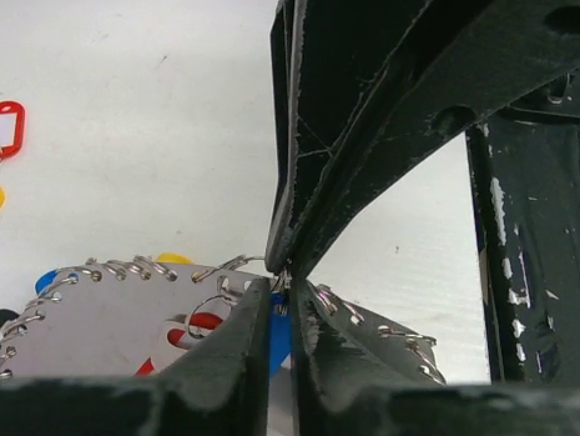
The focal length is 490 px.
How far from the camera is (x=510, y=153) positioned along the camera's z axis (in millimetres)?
302

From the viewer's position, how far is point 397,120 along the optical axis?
0.317 feet

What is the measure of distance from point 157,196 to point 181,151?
1.36 inches

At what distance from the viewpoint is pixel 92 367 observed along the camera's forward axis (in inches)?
6.48

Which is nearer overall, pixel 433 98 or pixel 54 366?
pixel 433 98

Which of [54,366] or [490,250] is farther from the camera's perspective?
[490,250]

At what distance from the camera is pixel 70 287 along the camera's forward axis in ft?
0.573

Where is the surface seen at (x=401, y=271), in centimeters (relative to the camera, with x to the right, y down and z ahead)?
(5.8, 2.8, 25.3)

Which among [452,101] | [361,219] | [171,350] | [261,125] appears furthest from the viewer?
[261,125]

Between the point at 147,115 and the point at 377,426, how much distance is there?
0.300 meters

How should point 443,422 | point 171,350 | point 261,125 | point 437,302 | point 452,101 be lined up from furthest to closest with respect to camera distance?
point 261,125, point 437,302, point 171,350, point 452,101, point 443,422

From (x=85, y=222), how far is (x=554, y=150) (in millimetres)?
283

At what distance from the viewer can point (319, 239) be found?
132 millimetres

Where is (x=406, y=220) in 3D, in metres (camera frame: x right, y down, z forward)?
(0.064, 0.001, 0.272)

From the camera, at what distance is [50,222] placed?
258 millimetres

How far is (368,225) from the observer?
268 mm

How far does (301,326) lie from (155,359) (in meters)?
0.081

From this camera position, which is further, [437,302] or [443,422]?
[437,302]

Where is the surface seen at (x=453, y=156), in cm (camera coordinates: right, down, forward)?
(10.1, -3.8, 30.1)

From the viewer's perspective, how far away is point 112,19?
0.358 m

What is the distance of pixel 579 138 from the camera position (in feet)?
1.016

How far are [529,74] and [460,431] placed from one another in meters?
0.067

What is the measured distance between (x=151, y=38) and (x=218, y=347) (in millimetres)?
312
